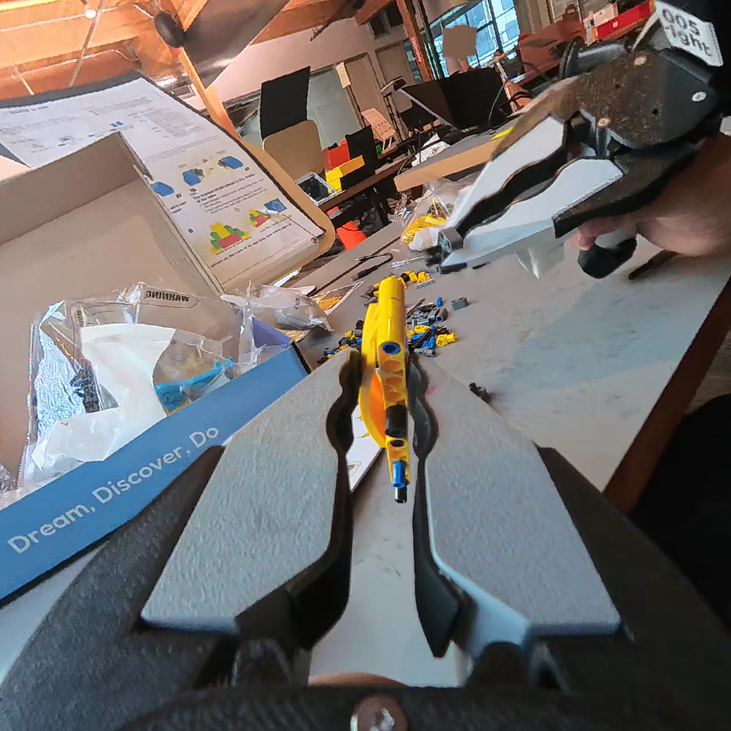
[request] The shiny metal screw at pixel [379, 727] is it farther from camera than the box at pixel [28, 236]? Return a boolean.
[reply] False
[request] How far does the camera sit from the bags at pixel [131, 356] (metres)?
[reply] Somewhere near 0.317 m.
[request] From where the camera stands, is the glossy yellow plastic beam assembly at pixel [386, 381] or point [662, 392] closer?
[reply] Pretty sure it's the glossy yellow plastic beam assembly at pixel [386, 381].
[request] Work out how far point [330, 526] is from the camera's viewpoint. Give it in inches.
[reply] It's roughly 3.0 in from the lens.
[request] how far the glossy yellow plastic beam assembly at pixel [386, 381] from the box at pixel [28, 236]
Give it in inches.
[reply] 24.6 in or so.
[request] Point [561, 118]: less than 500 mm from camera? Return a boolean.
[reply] True
